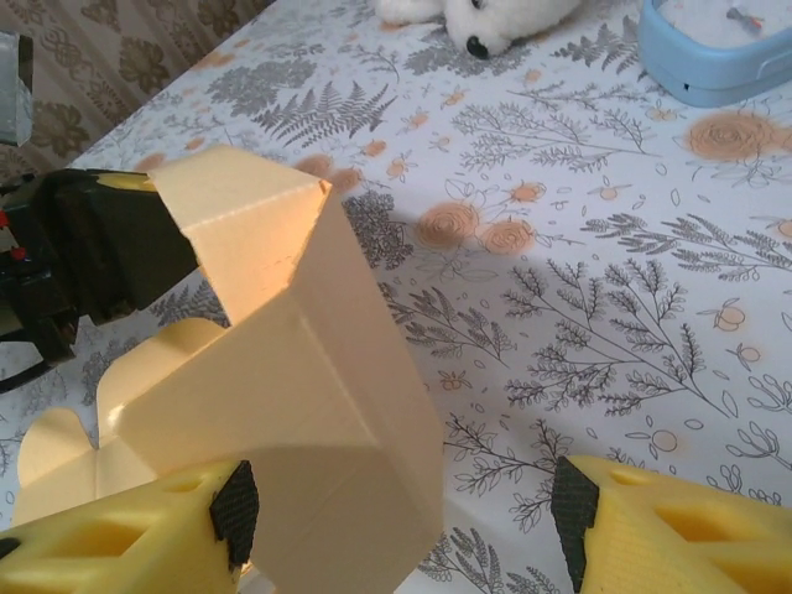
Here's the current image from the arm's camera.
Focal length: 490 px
- To tow the small blue container at [705, 77] closer to the centre of the photo, which side of it should the rope be tied to, left or right?
(A) left (B) right
- A
- If you stood in front of the camera looking at it, would the small blue container at [705, 77] be on your left?
(A) no (B) yes
- B
